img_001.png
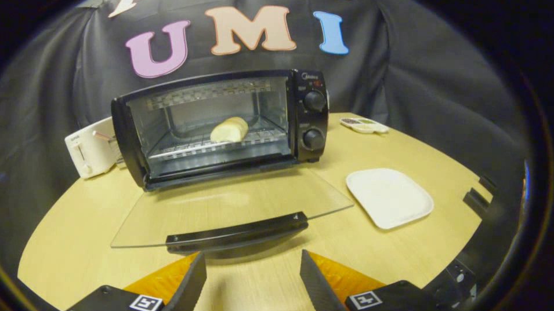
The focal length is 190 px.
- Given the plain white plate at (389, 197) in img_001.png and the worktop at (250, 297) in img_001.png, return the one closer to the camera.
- The worktop.
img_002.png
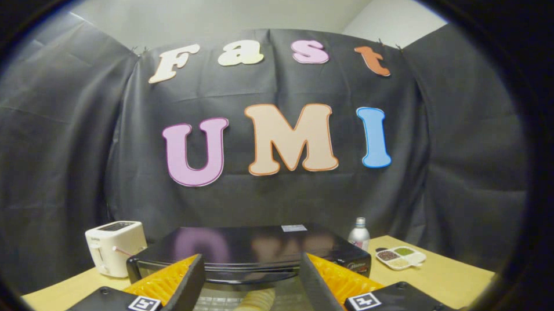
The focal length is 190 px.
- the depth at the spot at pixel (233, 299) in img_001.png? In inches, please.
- About 4.9 inches.
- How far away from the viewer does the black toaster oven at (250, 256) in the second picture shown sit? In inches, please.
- About 7.8 inches.
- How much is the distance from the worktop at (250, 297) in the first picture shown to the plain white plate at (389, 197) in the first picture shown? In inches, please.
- About 10.1 inches.
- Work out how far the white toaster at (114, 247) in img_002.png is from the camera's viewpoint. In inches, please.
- About 10.6 inches.
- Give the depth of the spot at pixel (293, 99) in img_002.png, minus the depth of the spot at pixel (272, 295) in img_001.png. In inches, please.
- 25.2 inches.
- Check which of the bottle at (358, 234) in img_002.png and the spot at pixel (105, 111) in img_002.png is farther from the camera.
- The spot at pixel (105, 111) in img_002.png.
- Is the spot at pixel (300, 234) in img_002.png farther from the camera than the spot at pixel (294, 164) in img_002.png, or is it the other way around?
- The spot at pixel (294, 164) in img_002.png.
